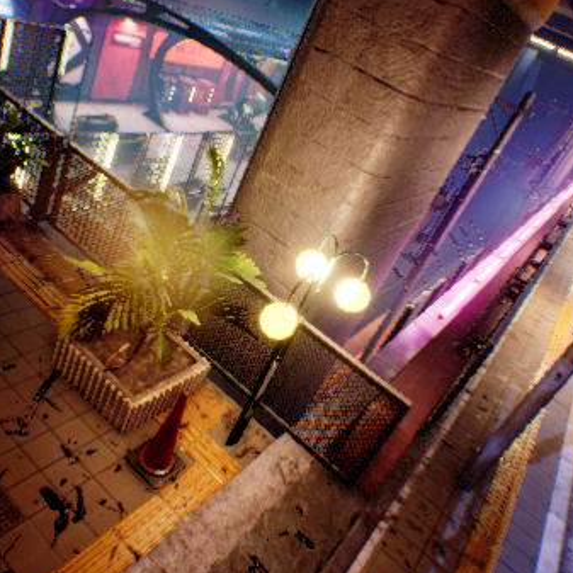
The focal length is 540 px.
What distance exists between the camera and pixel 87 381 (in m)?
4.89

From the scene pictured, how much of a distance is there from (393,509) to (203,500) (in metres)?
2.20

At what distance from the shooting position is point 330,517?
522 centimetres

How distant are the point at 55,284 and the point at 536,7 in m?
6.13

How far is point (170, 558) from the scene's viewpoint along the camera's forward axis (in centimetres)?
411

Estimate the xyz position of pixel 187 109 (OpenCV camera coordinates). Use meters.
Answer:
(-6.37, -11.37, 34.24)

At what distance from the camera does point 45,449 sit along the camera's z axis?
14.6 ft

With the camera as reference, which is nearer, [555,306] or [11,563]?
[11,563]

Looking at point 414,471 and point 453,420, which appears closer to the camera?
point 414,471

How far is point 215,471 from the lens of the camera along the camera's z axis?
4980 mm

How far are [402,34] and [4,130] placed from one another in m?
4.53

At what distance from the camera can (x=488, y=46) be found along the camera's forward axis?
5.55 m

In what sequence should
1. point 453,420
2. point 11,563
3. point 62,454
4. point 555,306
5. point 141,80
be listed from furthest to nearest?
1. point 141,80
2. point 555,306
3. point 453,420
4. point 62,454
5. point 11,563

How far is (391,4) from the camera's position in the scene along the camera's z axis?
482cm

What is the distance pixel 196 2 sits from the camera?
3086 centimetres

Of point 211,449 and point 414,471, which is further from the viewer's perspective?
point 414,471

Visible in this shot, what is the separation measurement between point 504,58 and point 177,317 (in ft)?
15.6

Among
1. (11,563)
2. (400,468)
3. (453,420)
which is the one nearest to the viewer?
(11,563)

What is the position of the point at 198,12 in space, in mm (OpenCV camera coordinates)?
(-4364, -13409, 25974)

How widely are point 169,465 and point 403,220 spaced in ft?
14.0

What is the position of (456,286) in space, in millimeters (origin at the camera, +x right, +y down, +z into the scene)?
(3408, -19, 11117)

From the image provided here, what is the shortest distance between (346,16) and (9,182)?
448 centimetres

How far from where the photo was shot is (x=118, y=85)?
1173 inches
